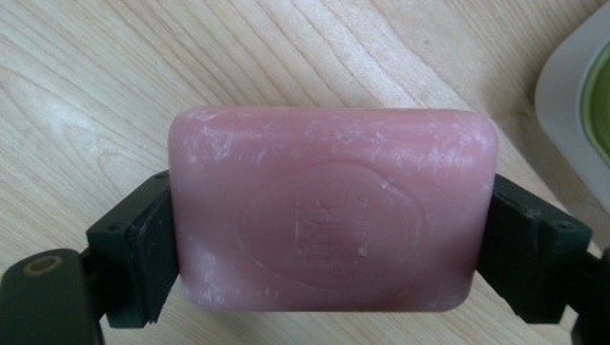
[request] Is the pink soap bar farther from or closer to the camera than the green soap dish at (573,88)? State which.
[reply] closer
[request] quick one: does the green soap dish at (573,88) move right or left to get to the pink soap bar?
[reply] left
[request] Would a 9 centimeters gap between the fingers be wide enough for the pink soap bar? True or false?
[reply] True
